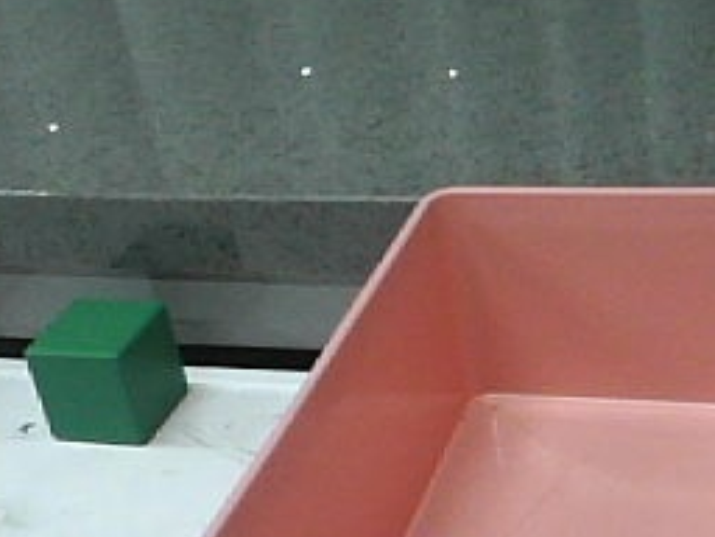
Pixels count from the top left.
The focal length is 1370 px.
Determine the distance from the point at x=643, y=99 to the point at x=492, y=281. (Unit: millimetres) Just the number. -> 137
From the camera's viewpoint, is the point at x=188, y=334 closer in than the point at x=330, y=465? Return a boolean. -> false
What distance is the point at x=400, y=90 from the camera at (millimetres)? Just the number. -> 715
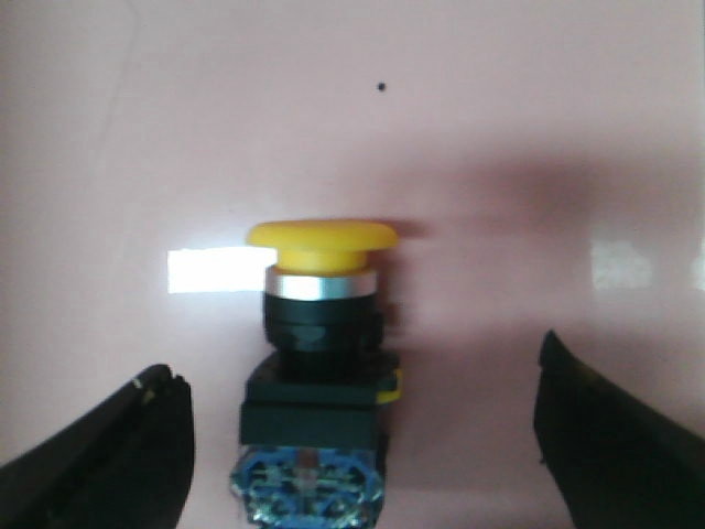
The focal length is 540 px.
Determine the distance from the point at x=305, y=499 to the point at x=473, y=313. (Unit: millimetres) Just the number. -> 71
From the camera's viewpoint, is the point at x=305, y=499 closer in than the point at x=473, y=313? Return a boolean. -> true
What distance is the point at x=180, y=384 from the camera at (millimetres)? Just the number. -> 118
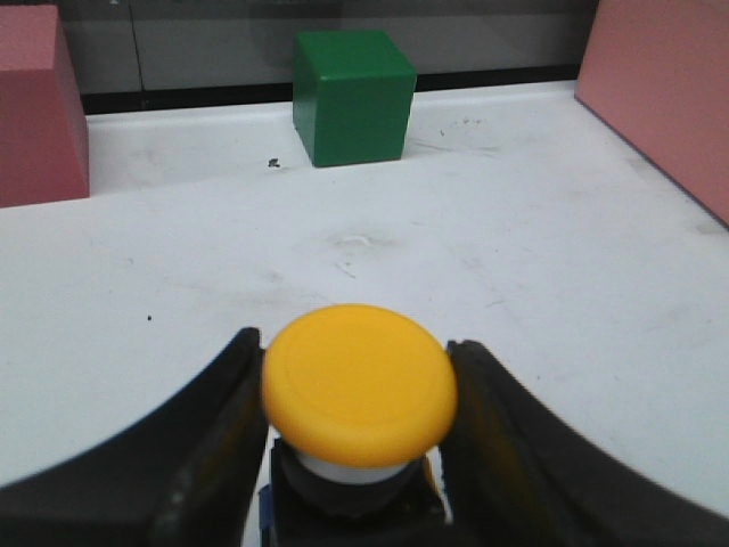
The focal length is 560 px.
Determine the distance from the point at x=513, y=193 to the point at x=633, y=499. (Unit: millimetres) Just the number. -> 232
From the camera's viewpoint, is the point at x=664, y=426 closer in than the point at x=473, y=250? Return a boolean. -> true
What distance is the point at x=161, y=163 from the camera at (millimetres)? Just the number. -> 272
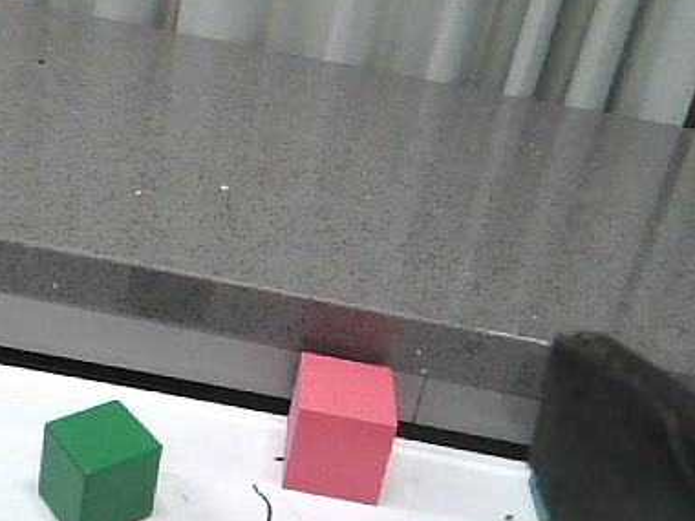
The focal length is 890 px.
Determine the distance from the point at x=641, y=0 to the point at x=103, y=286. (Unit: millimetres) Just the number. -> 867
From the camera's viewpoint, is the point at x=324, y=337 closer in than the point at x=266, y=48? Return a boolean. -> true
What distance is the point at x=641, y=0 from the camera at (millimetres)? Just the number. -> 1171
